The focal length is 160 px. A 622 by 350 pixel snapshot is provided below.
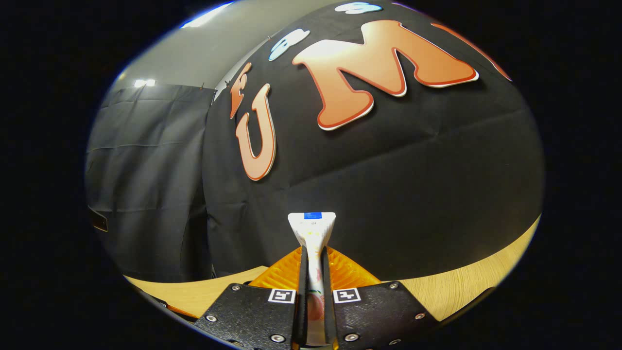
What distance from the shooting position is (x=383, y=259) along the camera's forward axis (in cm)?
23.1

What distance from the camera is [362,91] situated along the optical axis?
21.5 centimetres

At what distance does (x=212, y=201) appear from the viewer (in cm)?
60.3

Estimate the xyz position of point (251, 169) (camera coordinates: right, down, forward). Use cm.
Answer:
(-19.3, -3.6, 47.2)

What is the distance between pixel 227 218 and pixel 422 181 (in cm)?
66.9

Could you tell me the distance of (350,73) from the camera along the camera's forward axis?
220mm

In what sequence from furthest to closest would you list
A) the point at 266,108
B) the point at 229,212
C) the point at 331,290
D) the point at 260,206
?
the point at 229,212
the point at 260,206
the point at 266,108
the point at 331,290

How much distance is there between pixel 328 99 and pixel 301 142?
0.381 ft

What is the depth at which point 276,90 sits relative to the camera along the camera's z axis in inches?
14.23

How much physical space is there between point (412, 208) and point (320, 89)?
0.30m

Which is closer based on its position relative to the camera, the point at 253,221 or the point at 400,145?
the point at 400,145

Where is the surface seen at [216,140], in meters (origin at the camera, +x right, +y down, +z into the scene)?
(-0.486, -0.221, 0.661)

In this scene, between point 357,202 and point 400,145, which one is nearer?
point 400,145

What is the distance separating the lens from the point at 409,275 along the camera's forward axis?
0.20 metres

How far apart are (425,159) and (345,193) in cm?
14.9

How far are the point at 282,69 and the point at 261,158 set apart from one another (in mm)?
315

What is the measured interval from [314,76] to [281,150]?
8.46 inches

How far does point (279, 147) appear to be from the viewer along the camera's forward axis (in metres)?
0.37

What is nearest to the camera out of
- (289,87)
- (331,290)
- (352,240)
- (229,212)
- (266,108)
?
(331,290)

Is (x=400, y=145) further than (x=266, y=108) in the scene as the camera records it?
No

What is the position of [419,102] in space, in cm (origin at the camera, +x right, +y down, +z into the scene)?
(15.8, -12.8, 16.4)

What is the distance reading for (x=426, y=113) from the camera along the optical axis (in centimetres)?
16.1

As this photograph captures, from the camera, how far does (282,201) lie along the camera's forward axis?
1.254ft
